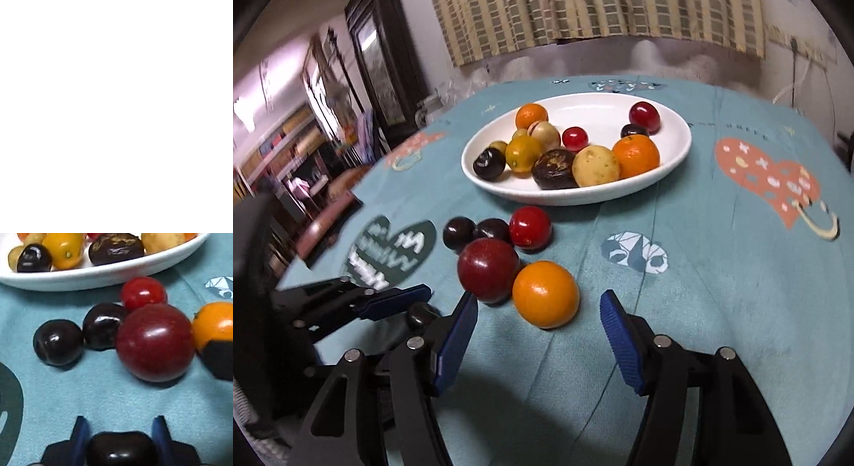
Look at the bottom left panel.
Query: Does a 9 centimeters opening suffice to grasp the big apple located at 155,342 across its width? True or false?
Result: true
